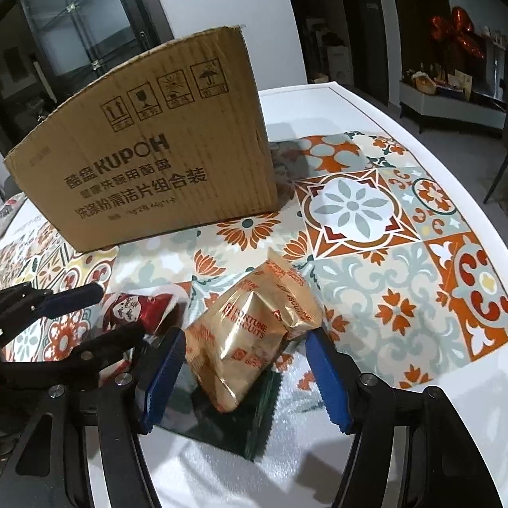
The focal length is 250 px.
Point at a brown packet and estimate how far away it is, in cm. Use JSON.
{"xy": [243, 332], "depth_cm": 11.5}
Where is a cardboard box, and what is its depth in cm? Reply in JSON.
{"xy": [161, 145], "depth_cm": 14.7}
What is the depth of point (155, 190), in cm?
18.0
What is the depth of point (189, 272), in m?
0.192
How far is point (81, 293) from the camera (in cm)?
16.0
